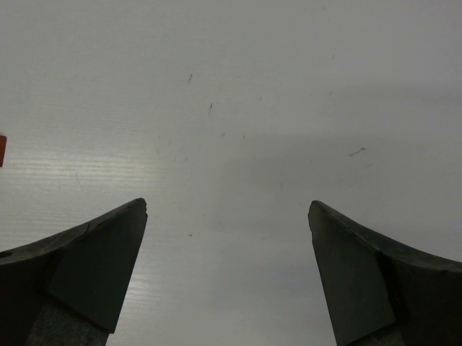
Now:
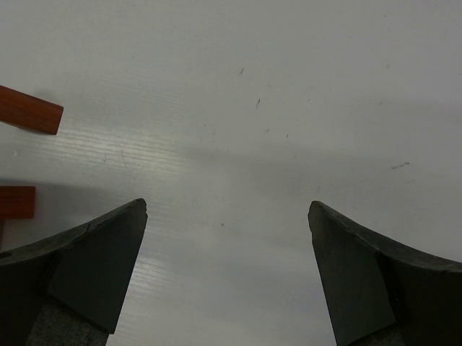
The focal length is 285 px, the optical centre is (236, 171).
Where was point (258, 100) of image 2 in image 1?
[211, 105]
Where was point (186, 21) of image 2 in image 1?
[127, 34]
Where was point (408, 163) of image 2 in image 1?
[364, 148]
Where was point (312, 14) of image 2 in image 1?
[253, 13]
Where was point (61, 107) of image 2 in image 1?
[4, 137]
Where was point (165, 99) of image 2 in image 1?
[115, 115]
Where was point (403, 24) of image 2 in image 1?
[341, 15]
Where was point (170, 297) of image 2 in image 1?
[147, 317]
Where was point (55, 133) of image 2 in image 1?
[1, 165]
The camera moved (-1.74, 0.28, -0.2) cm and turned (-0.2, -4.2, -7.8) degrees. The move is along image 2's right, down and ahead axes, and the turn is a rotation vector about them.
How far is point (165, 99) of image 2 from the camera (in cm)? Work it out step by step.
Same point in image 1: (115, 115)
Lens distortion: small
Corrected for the turn = (115, 115) rotated by (0.2, 4.2, 7.8) degrees = (147, 101)
Shift in x = 147 - 165 = -18 px
Pixels from centre = 147 - 236 = -89 px
Depth = (focal length * move right - pixels from centre * move ahead) / shift = (285 * (-1.74) - (-89) * (-0.2)) / (-18) = (-495.9 - 17.8) / (-18) = -513.7 / (-18) = 28.5 cm
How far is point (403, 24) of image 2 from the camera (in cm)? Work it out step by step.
Same point in image 1: (341, 15)
Lens distortion: small
Corrected for the turn = (341, 15) rotated by (0.2, 4.2, 7.8) degrees = (387, 26)
Shift in x = 387 - 403 = -16 px
Pixels from centre = 387 - 236 = 151 px
Depth = (focal length * move right - pixels from centre * move ahead) / shift = (285 * (-1.74) - 151 * (-0.2)) / (-16) = (-495.9 - (-30.2)) / (-16) = -465.7 / (-16) = 29.1 cm
